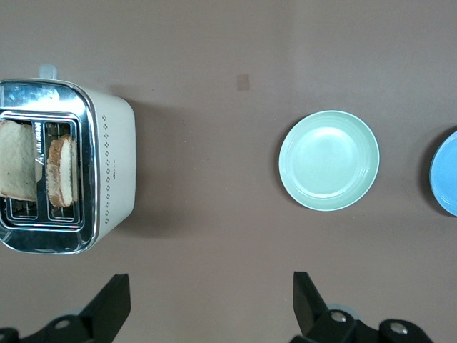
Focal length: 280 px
Should you shift left or right to be lined up with the slice at <18, 182>? -> left
Given the gripper's current pointing direction, how far ahead of the fingertips is the slice at <18, 182> (centimeters)? Digits only. -> 21.5
Give the vertical distance between the gripper's pointing direction and the slice at <18, 182> in the hand-mounted camera view. I need it in centimeters. Digits only. Positive means up. -> 3.3
